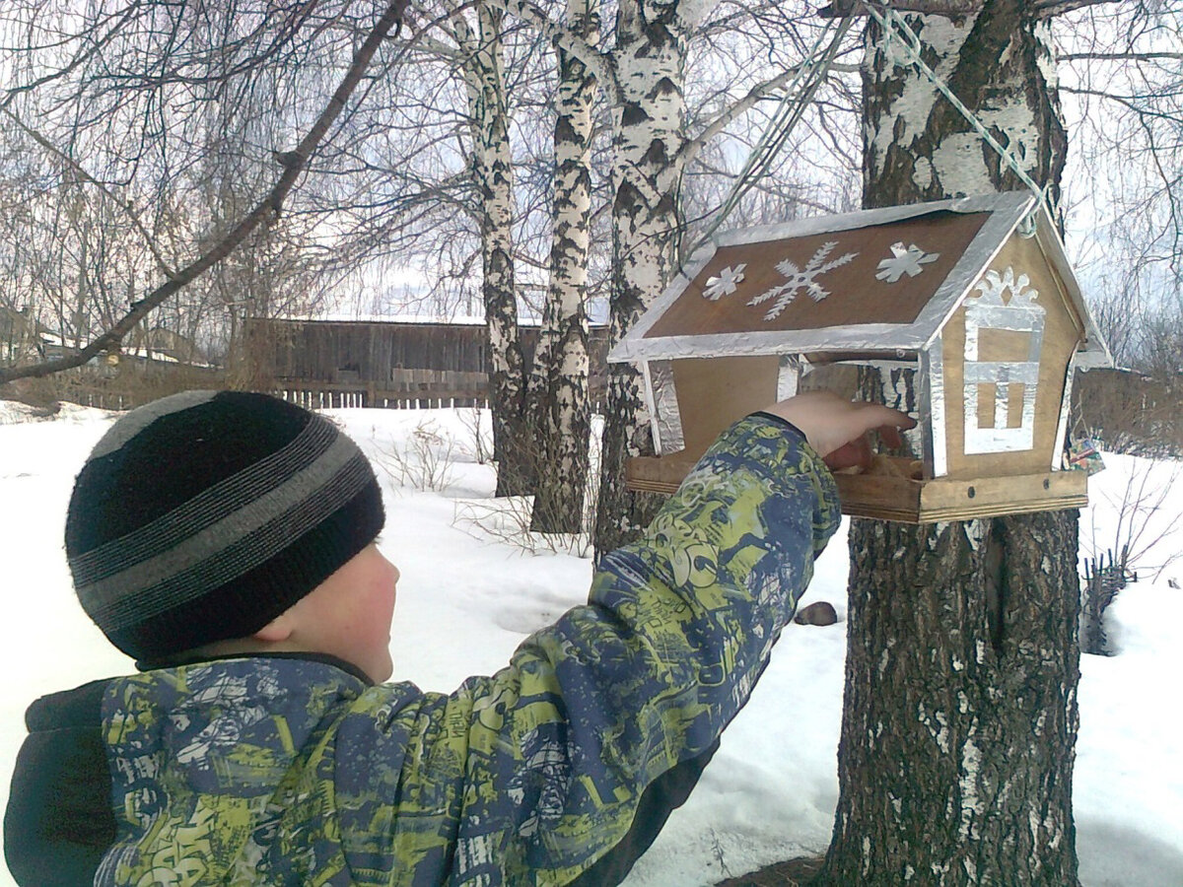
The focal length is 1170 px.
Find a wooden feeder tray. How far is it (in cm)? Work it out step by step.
Pixel: (906, 492)
Opposite edges: (626, 478), (1087, 499)
Size in pixels = √((1087 - 626)² + (499 - 478)²) = 461 px
Actual size ≈ 33.7 cm
Depth = focal length × actual size / size in pixels = 1170 × 33.7 / 461 = 85.5 cm
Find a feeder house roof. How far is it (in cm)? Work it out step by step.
Pixel: (847, 284)
Opposite edges: (609, 355), (1060, 248)
Size in pixels = √((1060 - 609)² + (355 - 248)²) = 464 px
Actual size ≈ 36.1 cm
Depth = focal length × actual size / size in pixels = 1170 × 36.1 / 464 = 91.0 cm
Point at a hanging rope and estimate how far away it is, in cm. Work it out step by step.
Pixel: (783, 120)
Opposite edges: (679, 262), (847, 17)
Size in pixels = √((847 - 679)² + (262 - 17)²) = 297 px
Actual size ≈ 23.6 cm
Depth = focal length × actual size / size in pixels = 1170 × 23.6 / 297 = 93.0 cm
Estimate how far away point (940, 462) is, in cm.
85.0
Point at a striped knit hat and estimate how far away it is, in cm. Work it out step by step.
Pixel: (213, 519)
Opposite edges: (73, 576), (362, 455)
Size in pixels = √((362 - 73)² + (576 - 455)²) = 313 px
Actual size ≈ 19.8 cm
Depth = focal length × actual size / size in pixels = 1170 × 19.8 / 313 = 74.0 cm
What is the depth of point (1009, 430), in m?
0.91
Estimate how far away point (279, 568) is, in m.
0.75
